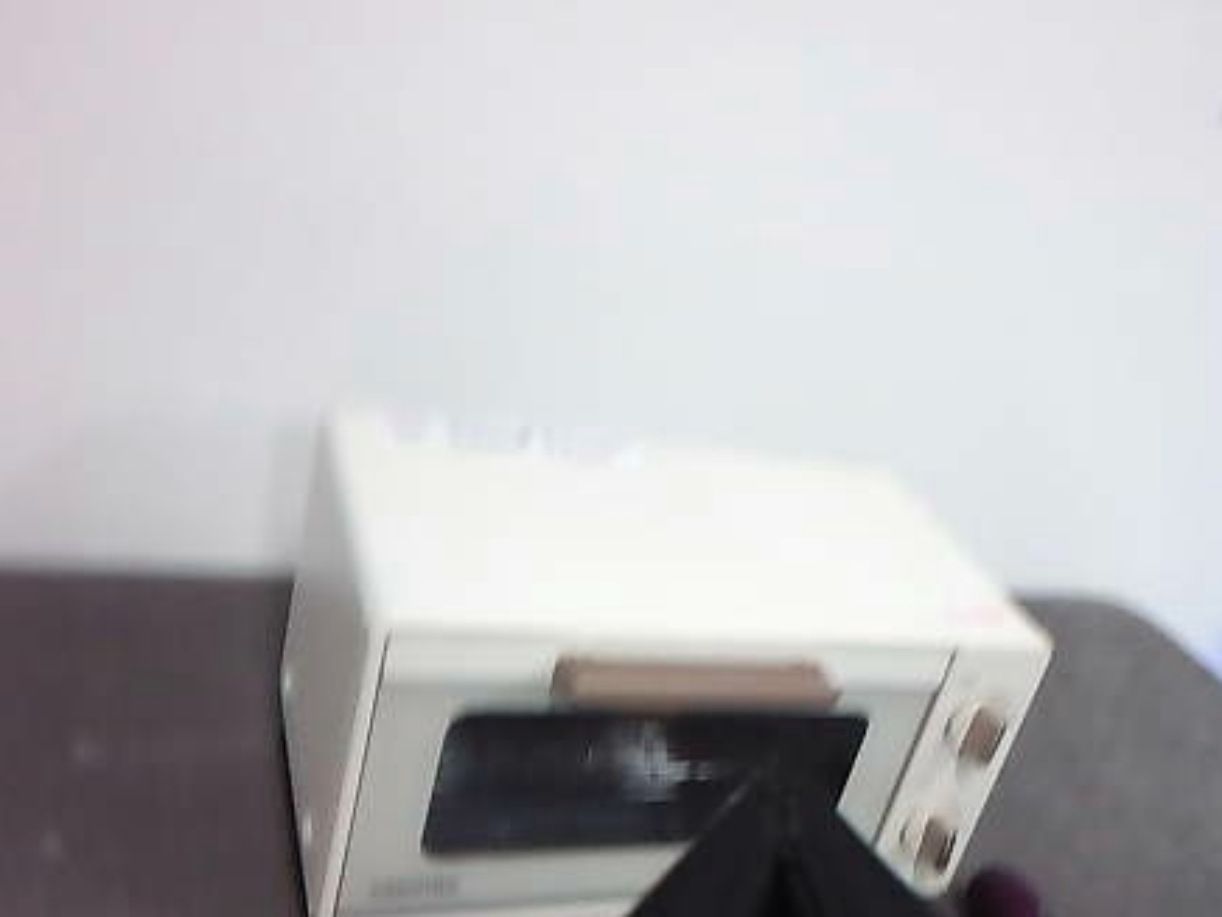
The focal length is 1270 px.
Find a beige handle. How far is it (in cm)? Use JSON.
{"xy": [618, 685], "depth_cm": 55.9}
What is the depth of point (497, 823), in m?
0.60
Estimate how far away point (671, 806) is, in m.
0.65
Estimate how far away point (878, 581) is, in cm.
68.5
